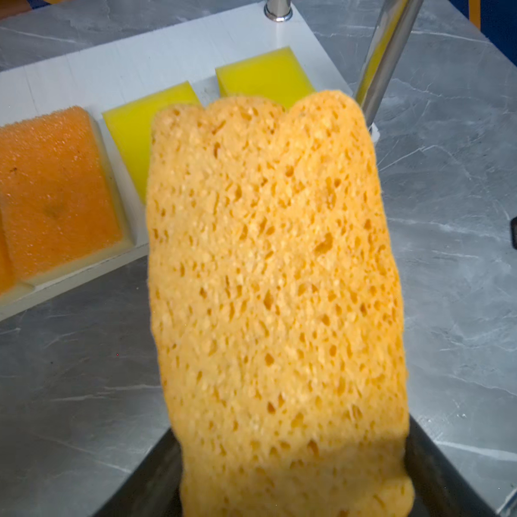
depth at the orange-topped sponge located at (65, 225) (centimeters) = 20
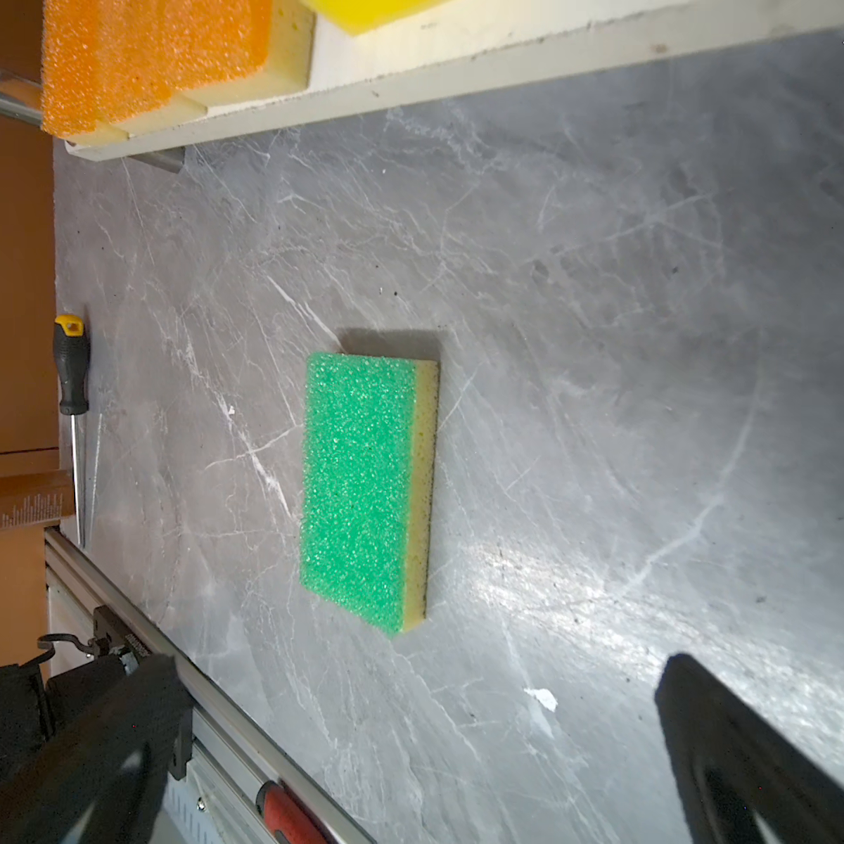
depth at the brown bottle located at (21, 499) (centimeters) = 50
